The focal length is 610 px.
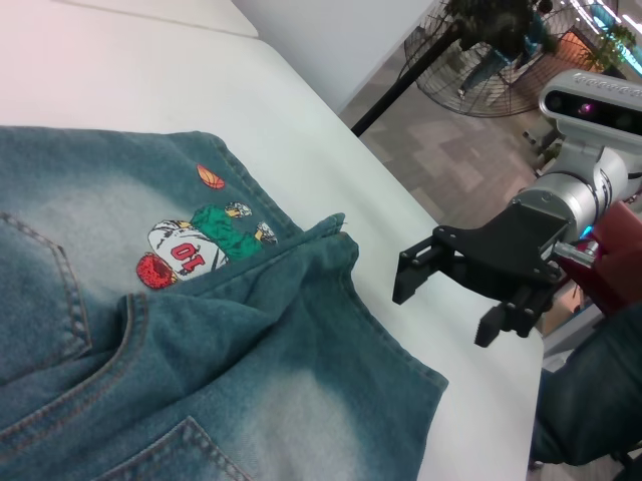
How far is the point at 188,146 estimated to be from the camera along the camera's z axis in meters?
0.50

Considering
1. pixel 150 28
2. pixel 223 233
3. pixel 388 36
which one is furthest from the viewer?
pixel 388 36

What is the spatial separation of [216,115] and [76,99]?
169mm

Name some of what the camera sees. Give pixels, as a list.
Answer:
- standing fan (492, 60)
- hem (401, 351)

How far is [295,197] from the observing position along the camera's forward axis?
59.5 centimetres

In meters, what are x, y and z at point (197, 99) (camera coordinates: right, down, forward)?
(-0.113, -0.139, 0.595)

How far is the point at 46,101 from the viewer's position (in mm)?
425

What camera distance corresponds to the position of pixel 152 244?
385 mm

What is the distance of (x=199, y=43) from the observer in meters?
0.70

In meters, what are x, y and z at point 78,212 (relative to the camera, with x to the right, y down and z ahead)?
(-0.137, -0.018, 0.357)

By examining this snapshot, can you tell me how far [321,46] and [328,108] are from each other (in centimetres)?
12.1

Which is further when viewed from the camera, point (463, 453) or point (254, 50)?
point (254, 50)

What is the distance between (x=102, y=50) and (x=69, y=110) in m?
0.12

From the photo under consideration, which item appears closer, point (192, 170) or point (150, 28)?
point (192, 170)

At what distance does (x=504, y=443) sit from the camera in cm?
54.4

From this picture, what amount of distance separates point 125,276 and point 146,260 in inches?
0.93

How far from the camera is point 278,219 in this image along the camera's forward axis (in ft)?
1.70

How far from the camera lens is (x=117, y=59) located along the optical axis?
0.54m
